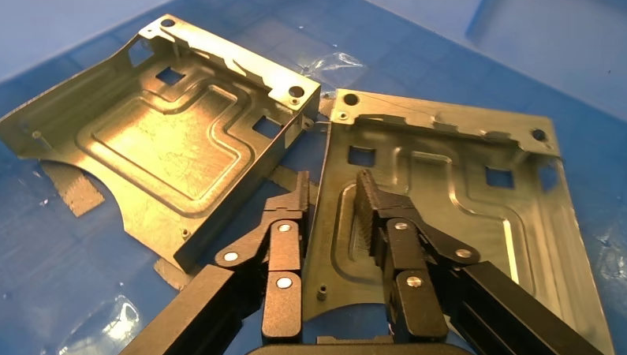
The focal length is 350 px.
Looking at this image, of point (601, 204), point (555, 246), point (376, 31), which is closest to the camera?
point (555, 246)

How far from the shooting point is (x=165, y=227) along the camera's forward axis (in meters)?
0.221

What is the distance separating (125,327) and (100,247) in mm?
56

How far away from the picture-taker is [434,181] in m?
0.206

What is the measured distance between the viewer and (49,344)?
0.188 m

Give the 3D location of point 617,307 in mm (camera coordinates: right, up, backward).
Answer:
(187, -80, -208)

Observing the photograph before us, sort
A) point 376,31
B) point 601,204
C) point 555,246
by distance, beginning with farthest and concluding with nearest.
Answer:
point 376,31 > point 601,204 > point 555,246

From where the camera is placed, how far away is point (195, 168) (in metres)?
0.247

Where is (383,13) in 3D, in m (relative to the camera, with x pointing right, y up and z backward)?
(0.076, 0.176, -0.371)

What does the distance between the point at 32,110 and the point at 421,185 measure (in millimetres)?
265

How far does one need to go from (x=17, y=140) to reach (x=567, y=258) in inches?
13.73

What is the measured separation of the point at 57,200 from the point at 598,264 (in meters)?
0.366

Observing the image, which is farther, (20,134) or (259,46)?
(259,46)

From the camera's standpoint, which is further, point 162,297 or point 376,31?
point 376,31

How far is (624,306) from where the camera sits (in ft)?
0.683

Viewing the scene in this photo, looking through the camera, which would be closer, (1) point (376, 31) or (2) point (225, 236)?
(2) point (225, 236)

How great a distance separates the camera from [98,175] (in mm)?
242

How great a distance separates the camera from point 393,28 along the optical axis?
35.7 centimetres

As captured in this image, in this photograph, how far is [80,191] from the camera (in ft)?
0.788

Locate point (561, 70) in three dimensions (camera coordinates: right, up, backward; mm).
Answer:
(222, 95, -303)

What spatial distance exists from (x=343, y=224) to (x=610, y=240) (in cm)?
19.4

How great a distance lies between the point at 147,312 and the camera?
199 mm

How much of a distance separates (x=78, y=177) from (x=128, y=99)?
7.4cm
